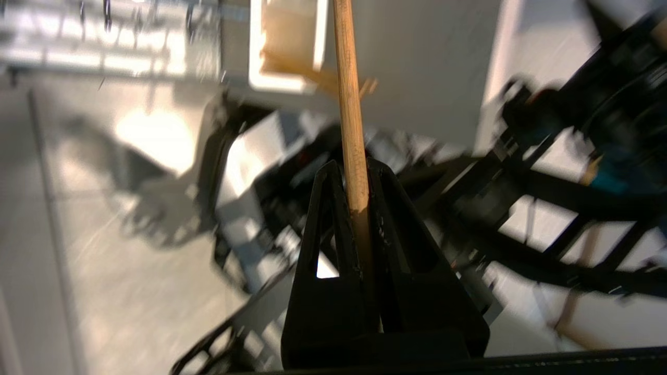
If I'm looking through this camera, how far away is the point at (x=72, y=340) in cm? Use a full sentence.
In camera coordinates, the point at (x=72, y=340) has a depth of 84.0 cm.
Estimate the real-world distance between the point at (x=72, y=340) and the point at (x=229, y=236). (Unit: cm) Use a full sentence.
Between the point at (x=72, y=340) and the point at (x=229, y=236), the distance is 52.1 cm.
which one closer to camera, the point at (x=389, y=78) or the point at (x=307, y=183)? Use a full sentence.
When the point at (x=389, y=78) and the point at (x=307, y=183) are compared by distance to the camera, the closer is the point at (x=389, y=78).
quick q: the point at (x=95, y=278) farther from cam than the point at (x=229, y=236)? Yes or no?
yes
